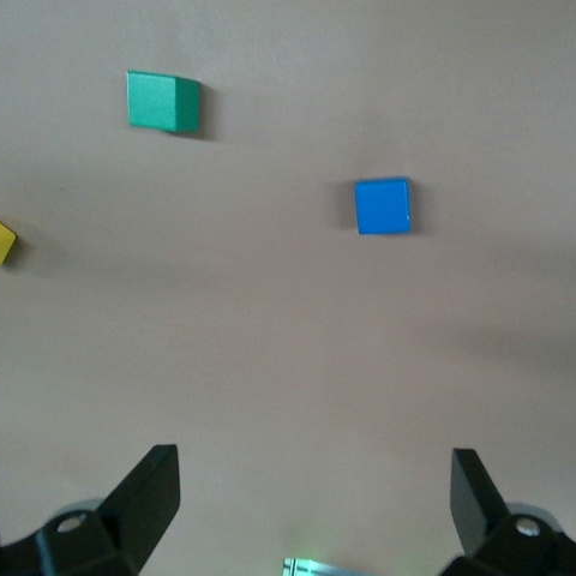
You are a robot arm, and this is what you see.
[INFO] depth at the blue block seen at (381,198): 0.44 m
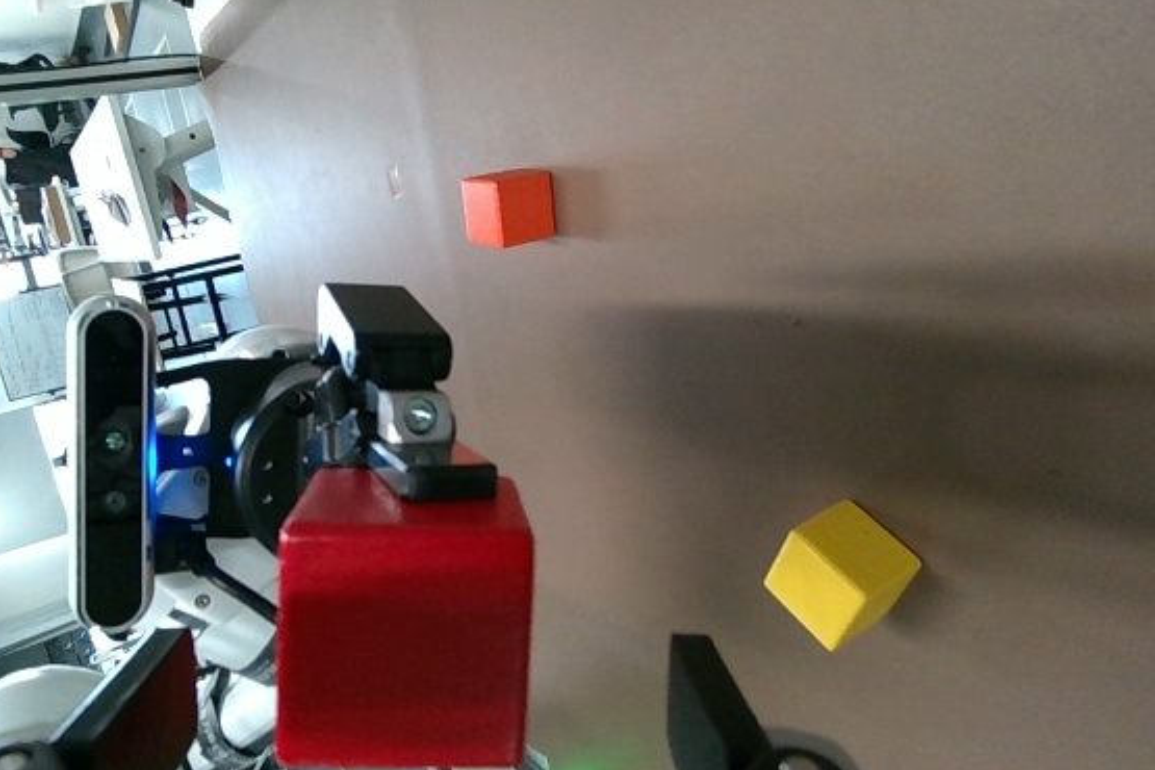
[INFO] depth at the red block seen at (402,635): 0.18 m
